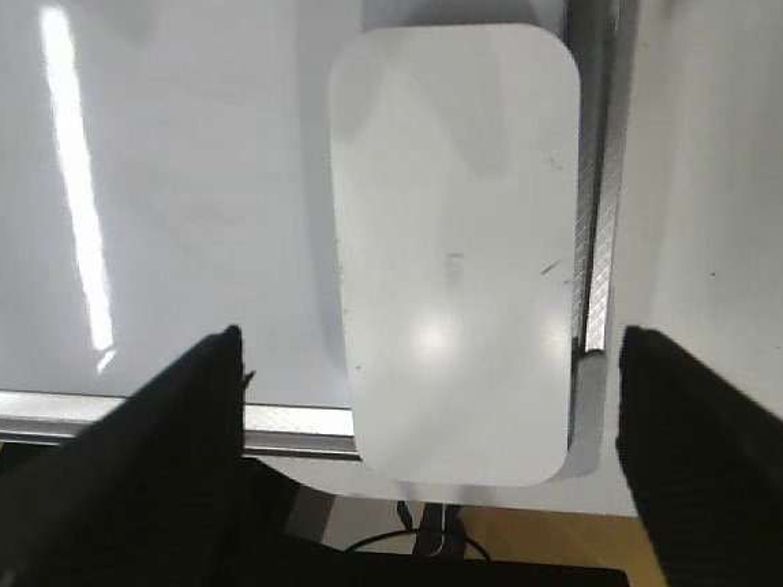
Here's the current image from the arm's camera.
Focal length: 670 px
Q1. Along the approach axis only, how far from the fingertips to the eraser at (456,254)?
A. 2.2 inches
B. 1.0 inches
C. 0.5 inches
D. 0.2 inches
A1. A. 2.2 inches

